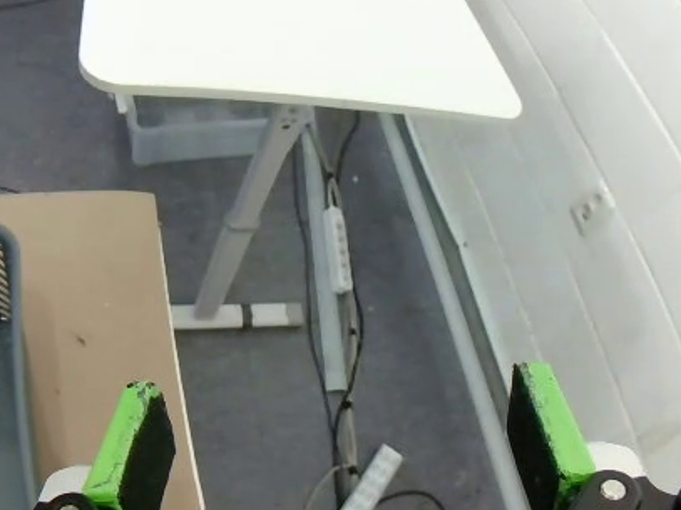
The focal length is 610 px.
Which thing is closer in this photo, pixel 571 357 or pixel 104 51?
pixel 104 51

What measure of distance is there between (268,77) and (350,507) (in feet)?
3.848

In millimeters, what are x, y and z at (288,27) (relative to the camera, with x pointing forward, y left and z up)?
(646, 59, 254)

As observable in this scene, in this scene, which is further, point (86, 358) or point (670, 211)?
point (670, 211)

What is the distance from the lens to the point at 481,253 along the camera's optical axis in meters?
1.656

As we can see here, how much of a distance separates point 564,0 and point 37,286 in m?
1.287

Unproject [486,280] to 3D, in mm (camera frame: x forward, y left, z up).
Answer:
(1637, -399, -69)

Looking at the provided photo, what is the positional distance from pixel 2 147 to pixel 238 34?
138.1cm

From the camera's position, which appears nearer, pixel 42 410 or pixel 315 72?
pixel 42 410

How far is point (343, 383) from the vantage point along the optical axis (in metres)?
1.636

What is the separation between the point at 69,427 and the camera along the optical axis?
40.8cm

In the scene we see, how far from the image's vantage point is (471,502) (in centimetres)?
156.0

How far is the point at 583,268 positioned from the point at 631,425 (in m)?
0.365

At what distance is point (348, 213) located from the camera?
197.7 centimetres

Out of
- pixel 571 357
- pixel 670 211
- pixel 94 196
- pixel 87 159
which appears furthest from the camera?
pixel 87 159

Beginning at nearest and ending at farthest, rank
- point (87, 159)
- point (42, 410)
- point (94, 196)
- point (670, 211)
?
point (42, 410), point (94, 196), point (670, 211), point (87, 159)

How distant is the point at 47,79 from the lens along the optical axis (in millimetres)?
1828

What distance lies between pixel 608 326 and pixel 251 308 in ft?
3.074

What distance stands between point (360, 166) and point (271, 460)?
1.079 m

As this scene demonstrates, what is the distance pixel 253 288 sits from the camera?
5.640 ft

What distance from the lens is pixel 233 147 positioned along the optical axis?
68.32 inches

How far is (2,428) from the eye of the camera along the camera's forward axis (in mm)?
385

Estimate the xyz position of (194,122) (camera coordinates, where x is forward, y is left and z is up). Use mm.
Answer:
(1635, 407, 367)
